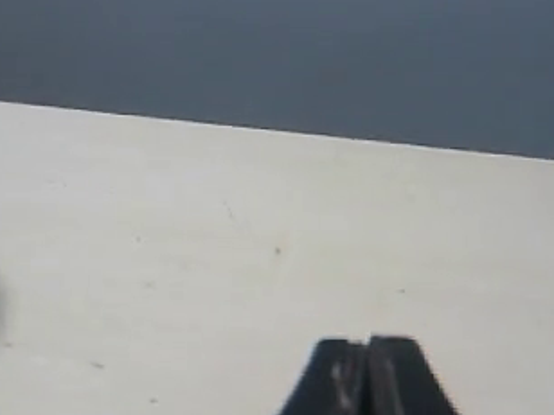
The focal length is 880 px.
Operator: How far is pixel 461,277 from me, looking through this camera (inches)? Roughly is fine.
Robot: ~21in
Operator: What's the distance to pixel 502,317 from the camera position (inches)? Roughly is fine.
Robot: ~20in
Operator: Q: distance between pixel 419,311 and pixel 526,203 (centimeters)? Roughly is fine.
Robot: ~17cm
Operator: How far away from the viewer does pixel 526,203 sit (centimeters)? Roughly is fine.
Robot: ~63cm
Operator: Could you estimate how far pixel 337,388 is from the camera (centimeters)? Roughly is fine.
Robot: ~10cm
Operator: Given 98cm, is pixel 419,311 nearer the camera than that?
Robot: yes
